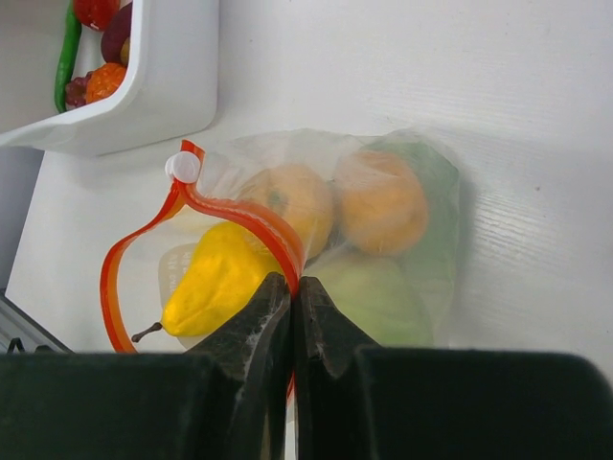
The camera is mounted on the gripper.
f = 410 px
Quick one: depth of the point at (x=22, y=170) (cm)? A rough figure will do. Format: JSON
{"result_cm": 67}

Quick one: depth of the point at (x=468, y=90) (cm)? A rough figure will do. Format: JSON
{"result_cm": 36}

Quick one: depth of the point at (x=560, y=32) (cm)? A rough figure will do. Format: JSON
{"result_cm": 33}

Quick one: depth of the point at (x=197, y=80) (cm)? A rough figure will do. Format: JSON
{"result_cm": 45}

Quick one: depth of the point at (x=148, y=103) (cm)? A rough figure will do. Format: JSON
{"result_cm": 40}

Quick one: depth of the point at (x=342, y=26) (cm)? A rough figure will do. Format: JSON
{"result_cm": 43}

